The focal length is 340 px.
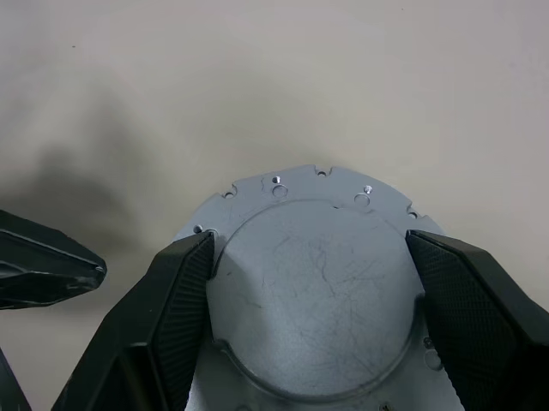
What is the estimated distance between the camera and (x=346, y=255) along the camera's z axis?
0.300ft

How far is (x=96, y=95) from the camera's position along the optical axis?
0.178m

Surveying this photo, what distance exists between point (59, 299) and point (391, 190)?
10.3 cm

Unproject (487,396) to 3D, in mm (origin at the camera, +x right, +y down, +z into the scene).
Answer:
(41, 36, 64)

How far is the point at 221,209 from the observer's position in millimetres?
103

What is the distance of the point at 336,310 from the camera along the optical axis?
0.276 ft

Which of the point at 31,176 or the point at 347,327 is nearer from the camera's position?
the point at 347,327

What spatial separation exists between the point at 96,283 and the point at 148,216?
0.179ft

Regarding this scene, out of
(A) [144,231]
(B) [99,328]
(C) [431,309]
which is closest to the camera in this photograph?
(B) [99,328]

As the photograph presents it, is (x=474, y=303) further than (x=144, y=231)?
No

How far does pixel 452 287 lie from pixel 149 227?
0.113m

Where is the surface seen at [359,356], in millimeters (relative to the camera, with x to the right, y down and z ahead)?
(21, 35, 79)

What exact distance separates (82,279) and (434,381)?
0.301 feet

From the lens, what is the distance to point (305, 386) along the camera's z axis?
7.6 cm

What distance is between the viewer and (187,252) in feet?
0.261

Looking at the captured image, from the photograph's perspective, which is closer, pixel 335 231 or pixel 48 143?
pixel 335 231

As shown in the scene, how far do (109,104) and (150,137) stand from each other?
3.4 cm

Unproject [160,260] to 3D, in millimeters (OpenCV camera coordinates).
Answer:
(-24, 12, 76)

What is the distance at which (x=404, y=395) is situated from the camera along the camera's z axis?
0.253 ft

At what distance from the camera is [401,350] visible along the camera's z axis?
81mm

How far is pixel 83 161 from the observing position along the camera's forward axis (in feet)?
0.523

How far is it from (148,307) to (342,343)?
4.6cm

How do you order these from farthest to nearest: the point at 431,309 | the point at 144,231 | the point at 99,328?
the point at 144,231
the point at 431,309
the point at 99,328
